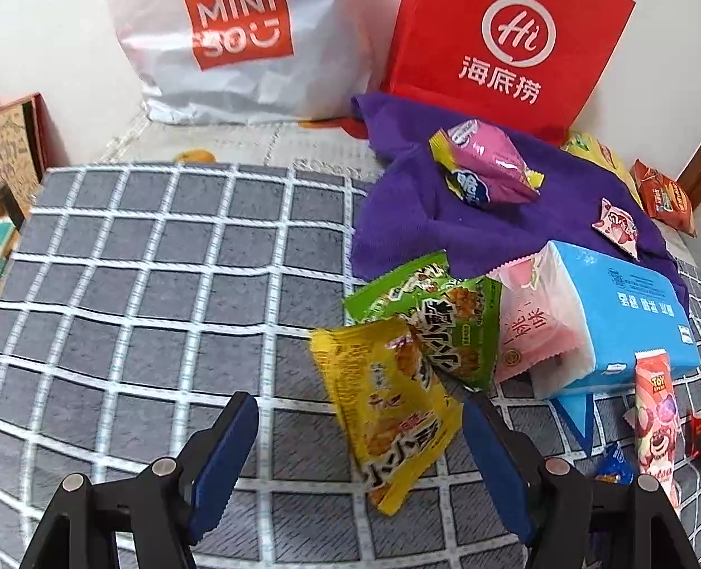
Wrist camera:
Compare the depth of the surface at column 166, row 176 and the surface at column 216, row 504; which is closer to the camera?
the surface at column 216, row 504
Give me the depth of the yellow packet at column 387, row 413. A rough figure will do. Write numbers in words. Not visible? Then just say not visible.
twelve centimetres
